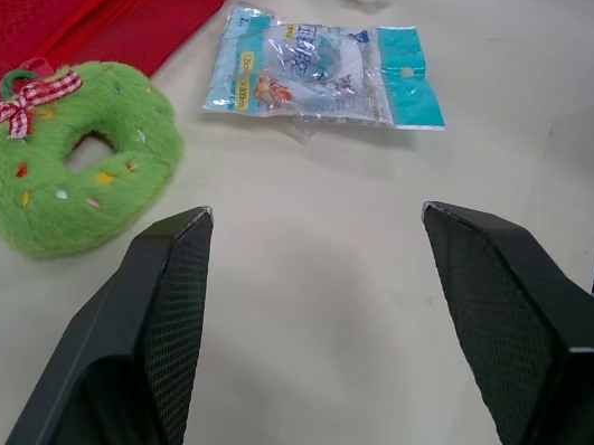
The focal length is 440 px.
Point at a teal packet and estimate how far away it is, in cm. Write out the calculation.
Location: (305, 70)
Endpoints: (217, 56), (424, 78)
Apparent size = √((424 − 217)² + (78 − 56)²) = 208 px
Real size ≈ 8.9 cm
Depth = focal length × real size / apparent size = 440 × 8.9 / 208 = 18.8 cm
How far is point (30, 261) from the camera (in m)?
0.13
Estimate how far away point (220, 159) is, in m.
0.16
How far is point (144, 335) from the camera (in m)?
0.06
